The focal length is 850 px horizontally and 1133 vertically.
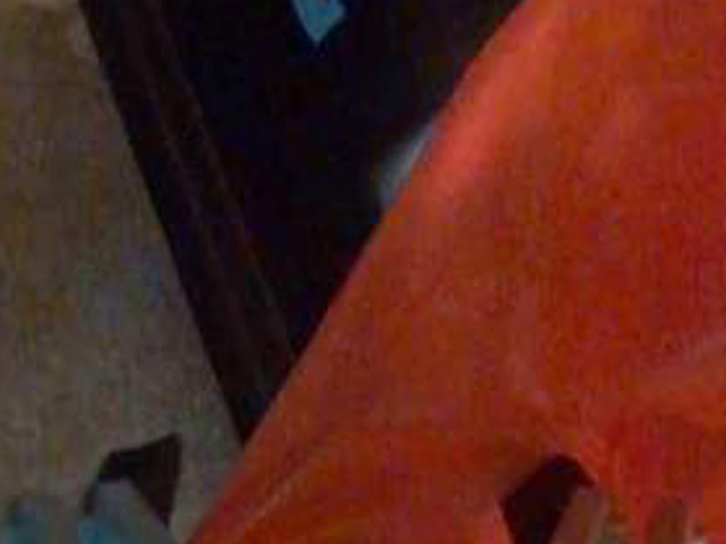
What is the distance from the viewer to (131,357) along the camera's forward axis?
21.22 inches

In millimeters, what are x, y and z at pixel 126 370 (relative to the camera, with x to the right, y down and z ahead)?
(-151, 47, 533)

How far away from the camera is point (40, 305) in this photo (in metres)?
0.51

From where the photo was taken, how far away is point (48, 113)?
0.56 meters

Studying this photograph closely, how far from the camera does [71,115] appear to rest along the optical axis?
569 millimetres

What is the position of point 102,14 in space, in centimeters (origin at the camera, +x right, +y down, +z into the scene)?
(-18.8, -13.9, 59.0)

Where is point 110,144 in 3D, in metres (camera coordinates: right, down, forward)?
(-0.179, -0.067, 0.583)

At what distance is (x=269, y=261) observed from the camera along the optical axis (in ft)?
1.82

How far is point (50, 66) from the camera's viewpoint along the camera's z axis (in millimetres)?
570

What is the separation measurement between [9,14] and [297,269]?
0.24 metres

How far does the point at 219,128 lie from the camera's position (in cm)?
55.8

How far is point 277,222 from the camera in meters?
0.56

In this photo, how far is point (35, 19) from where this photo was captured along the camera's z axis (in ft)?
1.89
